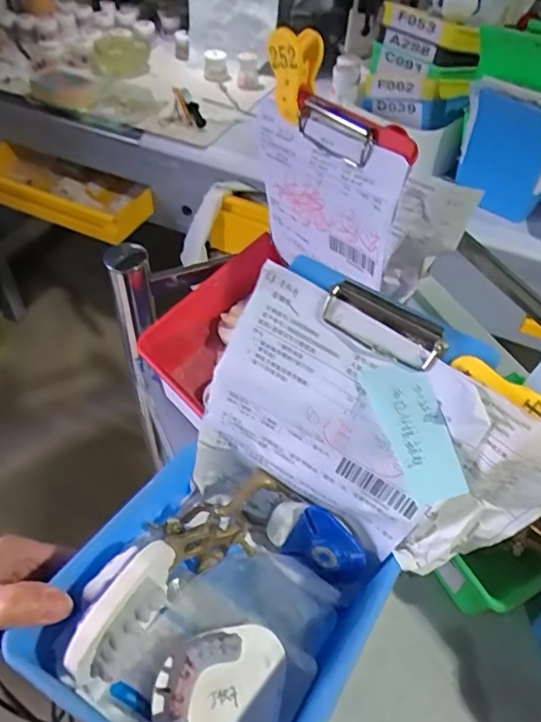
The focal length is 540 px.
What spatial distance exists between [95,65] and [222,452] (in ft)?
4.101

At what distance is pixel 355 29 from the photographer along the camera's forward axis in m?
1.174

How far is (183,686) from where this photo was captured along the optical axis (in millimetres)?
290

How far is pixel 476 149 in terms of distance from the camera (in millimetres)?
887

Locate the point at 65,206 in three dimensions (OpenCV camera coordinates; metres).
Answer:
(-0.465, -0.350, 1.225)

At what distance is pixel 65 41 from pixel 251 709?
1.537 metres

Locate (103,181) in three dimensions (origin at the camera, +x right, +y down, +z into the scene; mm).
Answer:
(-417, -449, 1351)

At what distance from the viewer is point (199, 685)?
0.976 feet

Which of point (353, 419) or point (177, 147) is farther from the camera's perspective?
point (177, 147)

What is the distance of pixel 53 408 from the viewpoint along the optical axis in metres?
1.800

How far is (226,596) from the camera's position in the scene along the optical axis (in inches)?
13.53

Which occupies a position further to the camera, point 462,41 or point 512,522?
point 462,41

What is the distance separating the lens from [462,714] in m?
0.373

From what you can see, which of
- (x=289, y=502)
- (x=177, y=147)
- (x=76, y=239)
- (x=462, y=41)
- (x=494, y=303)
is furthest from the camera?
(x=76, y=239)

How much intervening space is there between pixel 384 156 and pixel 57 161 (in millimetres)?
1249

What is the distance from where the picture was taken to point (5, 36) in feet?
4.571

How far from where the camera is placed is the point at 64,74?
129.2 centimetres

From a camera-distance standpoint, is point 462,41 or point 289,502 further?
point 462,41

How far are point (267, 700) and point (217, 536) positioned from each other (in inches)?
3.66

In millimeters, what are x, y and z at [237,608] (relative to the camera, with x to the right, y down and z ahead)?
(-20, 155, 337)

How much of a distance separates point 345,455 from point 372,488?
0.026 m

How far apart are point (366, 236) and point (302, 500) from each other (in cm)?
19.6

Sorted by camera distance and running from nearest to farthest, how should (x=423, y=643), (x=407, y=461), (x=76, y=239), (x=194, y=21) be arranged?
(x=407, y=461) → (x=423, y=643) → (x=194, y=21) → (x=76, y=239)
